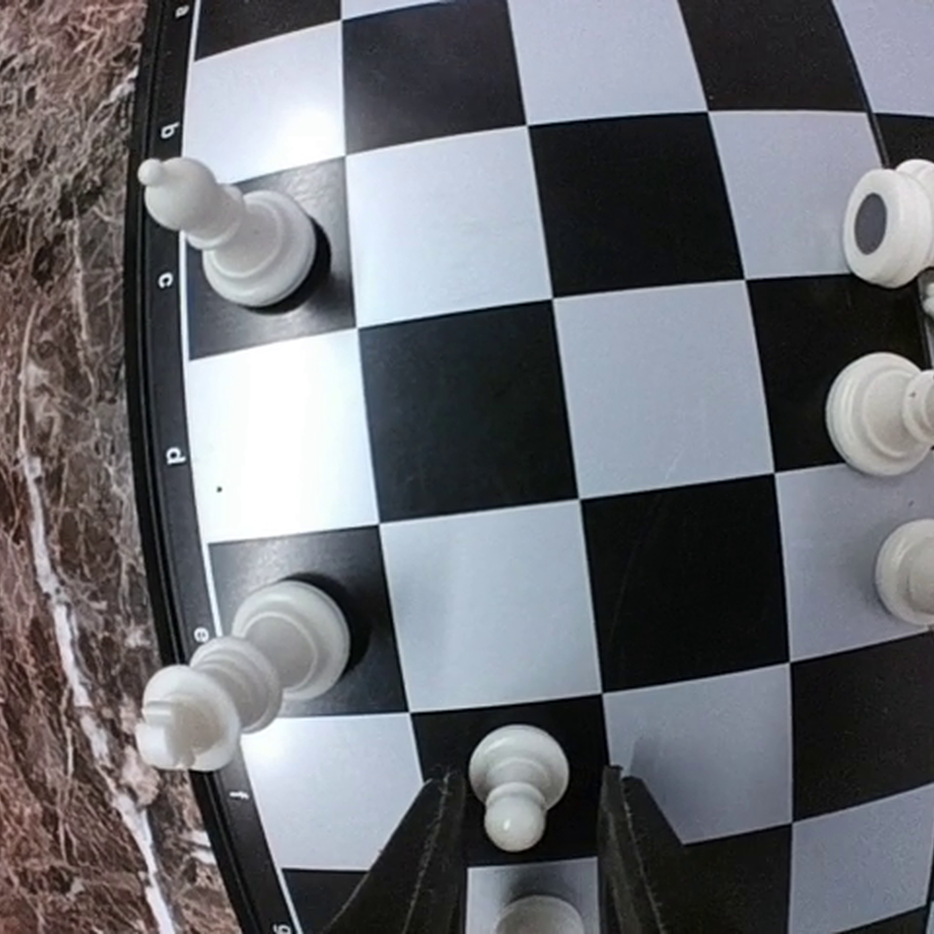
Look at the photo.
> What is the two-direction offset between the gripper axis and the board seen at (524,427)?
Left: 0.1 centimetres, then up: 4.9 centimetres
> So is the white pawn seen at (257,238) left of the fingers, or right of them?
Left
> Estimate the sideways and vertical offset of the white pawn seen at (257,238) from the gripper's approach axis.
Left: 4.1 centimetres, then up: 7.9 centimetres
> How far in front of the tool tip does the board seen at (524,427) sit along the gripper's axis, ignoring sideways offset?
About 3.3 centimetres
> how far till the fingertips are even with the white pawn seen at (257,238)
About 3.4 centimetres
